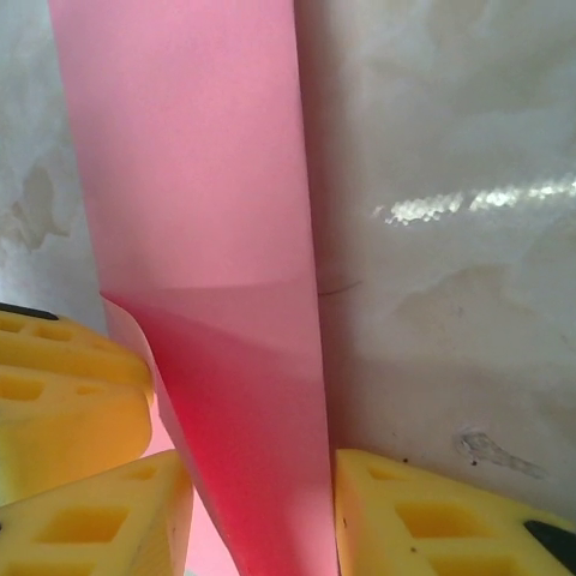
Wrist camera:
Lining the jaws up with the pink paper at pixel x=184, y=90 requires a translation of 1.7cm to the left and 6.7cm up.
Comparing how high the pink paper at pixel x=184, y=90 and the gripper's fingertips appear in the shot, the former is higher.
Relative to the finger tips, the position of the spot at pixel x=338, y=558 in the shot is lower.
